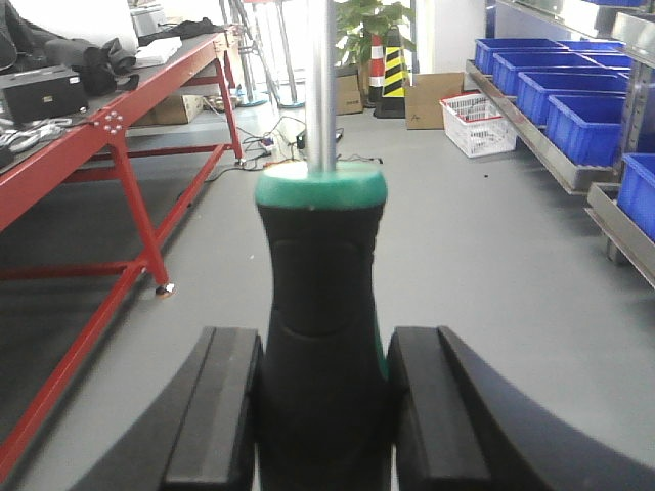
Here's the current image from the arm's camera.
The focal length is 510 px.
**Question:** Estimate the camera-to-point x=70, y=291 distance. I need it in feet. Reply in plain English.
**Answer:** The distance from the camera to point x=70, y=291 is 7.1 ft.

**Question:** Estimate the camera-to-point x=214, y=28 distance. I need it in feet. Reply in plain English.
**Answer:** The distance from the camera to point x=214, y=28 is 10.0 ft.

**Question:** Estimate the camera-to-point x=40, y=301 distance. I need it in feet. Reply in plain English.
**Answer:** The distance from the camera to point x=40, y=301 is 6.9 ft.

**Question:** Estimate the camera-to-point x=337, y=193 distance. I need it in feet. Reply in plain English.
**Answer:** The distance from the camera to point x=337, y=193 is 0.3 ft.

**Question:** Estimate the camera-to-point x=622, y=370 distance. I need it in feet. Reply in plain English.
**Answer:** The distance from the camera to point x=622, y=370 is 4.8 ft.

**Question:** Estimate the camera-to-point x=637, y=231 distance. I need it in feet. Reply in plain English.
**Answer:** The distance from the camera to point x=637, y=231 is 4.7 ft.

